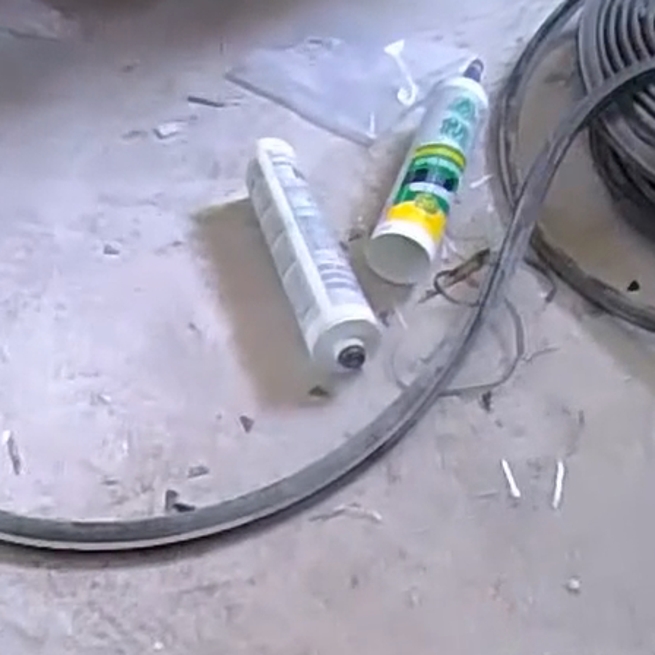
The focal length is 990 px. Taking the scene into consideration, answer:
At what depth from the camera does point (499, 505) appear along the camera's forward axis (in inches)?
23.30

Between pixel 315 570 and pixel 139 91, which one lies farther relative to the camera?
pixel 139 91

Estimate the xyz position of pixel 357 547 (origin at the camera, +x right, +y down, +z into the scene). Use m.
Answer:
(0.018, 0.127, 0.581)

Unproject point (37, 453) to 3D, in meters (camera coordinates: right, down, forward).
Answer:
(-0.184, 0.080, 0.651)

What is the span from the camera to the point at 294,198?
729mm

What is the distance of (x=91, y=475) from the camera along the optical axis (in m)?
0.632

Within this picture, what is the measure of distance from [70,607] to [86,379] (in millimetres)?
170

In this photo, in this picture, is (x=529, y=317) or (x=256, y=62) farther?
(x=256, y=62)

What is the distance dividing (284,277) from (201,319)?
7.6 cm

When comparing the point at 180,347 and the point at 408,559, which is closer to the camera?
the point at 408,559

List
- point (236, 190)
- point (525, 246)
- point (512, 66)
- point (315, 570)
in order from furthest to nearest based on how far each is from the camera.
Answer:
point (512, 66)
point (236, 190)
point (525, 246)
point (315, 570)

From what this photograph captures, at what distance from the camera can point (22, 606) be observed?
57.7cm

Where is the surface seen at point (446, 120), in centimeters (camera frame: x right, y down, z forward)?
(9.8, -17.0, 80.1)

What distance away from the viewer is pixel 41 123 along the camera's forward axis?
0.931m

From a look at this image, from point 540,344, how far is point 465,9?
0.499 meters

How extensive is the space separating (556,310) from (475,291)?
5.9 centimetres

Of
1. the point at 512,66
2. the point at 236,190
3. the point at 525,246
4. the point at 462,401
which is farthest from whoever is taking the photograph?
the point at 512,66

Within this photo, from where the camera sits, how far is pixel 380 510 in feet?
1.944

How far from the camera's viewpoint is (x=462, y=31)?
39.61 inches

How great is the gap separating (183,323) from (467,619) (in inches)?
11.73

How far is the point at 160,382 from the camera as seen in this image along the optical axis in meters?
0.677

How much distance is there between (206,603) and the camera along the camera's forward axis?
22.28 inches

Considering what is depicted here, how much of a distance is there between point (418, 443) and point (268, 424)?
0.327ft
